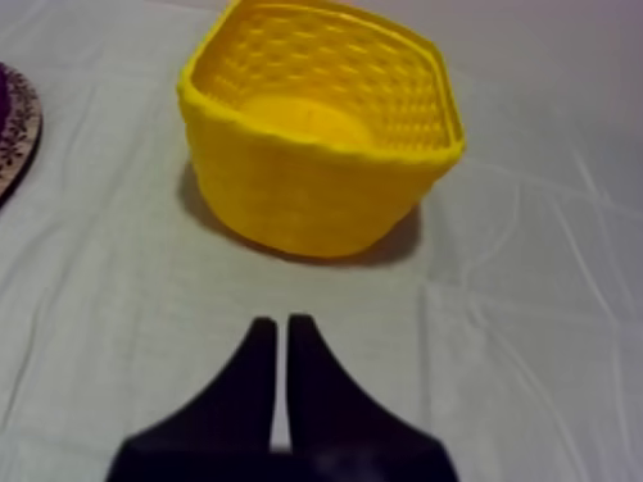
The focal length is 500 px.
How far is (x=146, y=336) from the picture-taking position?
27.5 centimetres

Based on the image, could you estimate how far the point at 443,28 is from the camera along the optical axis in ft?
1.941

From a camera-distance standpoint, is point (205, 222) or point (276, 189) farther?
point (205, 222)

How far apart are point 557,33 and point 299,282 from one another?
521 mm

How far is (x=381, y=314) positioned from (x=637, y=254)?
0.325 meters

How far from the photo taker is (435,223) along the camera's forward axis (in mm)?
402

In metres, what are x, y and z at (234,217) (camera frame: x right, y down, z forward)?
(-0.056, -0.015, 0.320)

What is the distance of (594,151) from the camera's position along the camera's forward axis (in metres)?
0.578

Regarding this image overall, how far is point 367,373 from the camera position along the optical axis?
29.6cm

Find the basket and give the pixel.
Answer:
[318, 128]

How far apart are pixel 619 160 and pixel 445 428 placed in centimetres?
49.9

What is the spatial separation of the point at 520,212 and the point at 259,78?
27.2 cm

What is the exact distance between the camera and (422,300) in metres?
0.345

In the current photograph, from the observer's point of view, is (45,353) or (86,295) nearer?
(45,353)

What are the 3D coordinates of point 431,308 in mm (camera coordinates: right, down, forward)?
(77, 47, 342)

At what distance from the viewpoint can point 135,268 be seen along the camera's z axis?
30.4 cm

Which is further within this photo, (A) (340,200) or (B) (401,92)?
(B) (401,92)

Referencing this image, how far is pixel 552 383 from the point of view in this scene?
32.2 cm
